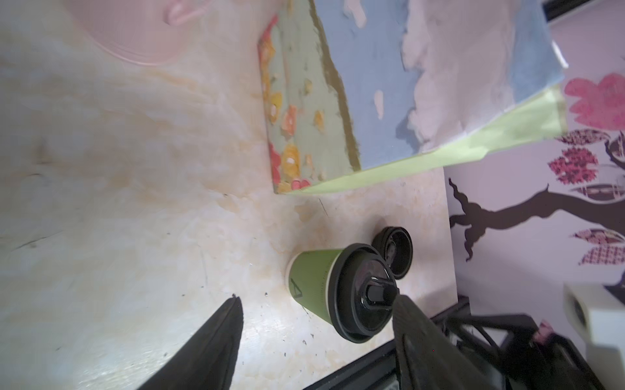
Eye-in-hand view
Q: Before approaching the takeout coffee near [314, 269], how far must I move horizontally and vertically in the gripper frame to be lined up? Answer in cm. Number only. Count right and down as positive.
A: [+0.1, +9.8]
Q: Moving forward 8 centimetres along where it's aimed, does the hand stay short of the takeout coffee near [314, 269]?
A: yes
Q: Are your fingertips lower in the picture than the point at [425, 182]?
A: yes
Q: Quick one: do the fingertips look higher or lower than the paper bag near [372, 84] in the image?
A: lower
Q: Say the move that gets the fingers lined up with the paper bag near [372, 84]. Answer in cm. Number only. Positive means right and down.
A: [+4.7, -7.7]
